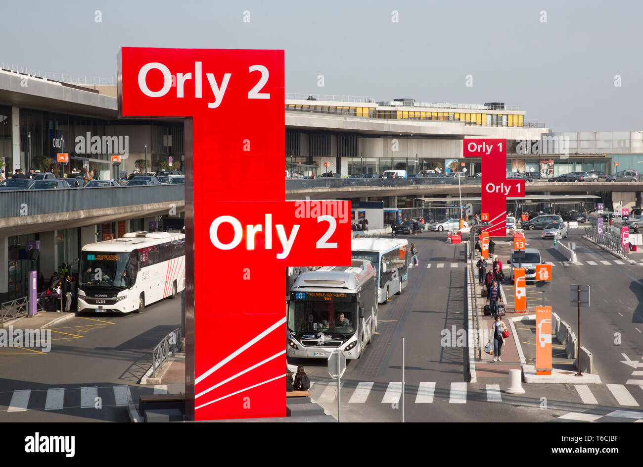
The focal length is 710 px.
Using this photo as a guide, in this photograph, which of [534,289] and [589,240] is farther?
[589,240]

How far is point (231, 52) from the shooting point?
45.5 ft

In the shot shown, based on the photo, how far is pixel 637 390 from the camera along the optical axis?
1909cm

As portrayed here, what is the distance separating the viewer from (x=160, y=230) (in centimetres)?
5025

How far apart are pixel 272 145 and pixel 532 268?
2929 centimetres

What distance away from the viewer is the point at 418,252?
58219mm

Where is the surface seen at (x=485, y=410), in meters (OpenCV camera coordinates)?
(4.04, 4.35, 17.45)

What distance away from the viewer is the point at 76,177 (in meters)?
39.3

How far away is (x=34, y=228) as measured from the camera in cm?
2672

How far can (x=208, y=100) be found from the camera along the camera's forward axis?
14.1m

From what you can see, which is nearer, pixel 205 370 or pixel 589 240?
pixel 205 370

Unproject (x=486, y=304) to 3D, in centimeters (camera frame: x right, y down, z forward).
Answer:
(741, 317, 3177)

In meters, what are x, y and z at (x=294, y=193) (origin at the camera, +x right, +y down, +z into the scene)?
(-2.23, -3.22, 57.69)

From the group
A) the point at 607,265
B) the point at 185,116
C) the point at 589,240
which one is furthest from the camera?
the point at 589,240

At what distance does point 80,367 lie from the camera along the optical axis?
2206 cm

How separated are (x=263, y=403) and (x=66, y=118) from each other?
3980 centimetres

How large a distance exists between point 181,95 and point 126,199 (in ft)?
66.6

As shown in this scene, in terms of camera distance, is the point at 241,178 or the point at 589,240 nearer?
the point at 241,178

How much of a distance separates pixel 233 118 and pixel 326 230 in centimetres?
297

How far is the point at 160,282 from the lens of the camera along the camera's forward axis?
3384 centimetres

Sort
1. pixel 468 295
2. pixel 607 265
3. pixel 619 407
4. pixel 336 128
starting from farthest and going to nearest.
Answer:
pixel 336 128 > pixel 607 265 > pixel 468 295 > pixel 619 407

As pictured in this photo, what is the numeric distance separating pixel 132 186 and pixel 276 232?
68.3 feet

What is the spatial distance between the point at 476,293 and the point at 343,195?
38.2 metres
